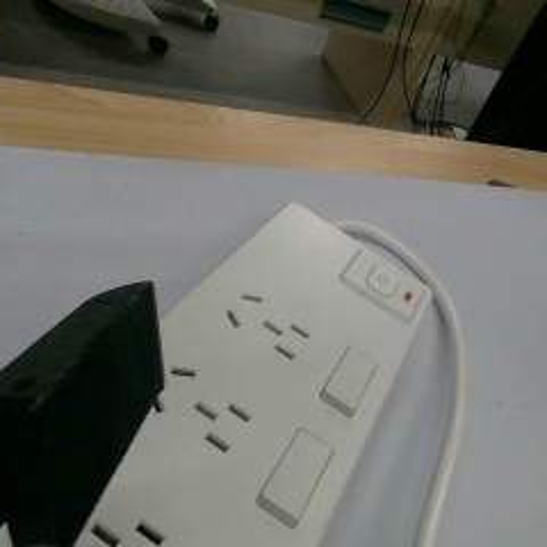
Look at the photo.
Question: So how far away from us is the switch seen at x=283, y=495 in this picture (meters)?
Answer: About 0.149 meters from the camera.

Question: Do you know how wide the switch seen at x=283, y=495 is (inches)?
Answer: 0.5 inches

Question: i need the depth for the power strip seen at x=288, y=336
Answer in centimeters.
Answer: Looks like 19.2 centimeters.

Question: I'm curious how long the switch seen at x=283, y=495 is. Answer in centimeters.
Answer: It comes to about 2.8 centimeters.

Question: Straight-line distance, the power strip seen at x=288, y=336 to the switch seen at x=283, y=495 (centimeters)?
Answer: Roughly 6.1 centimeters.

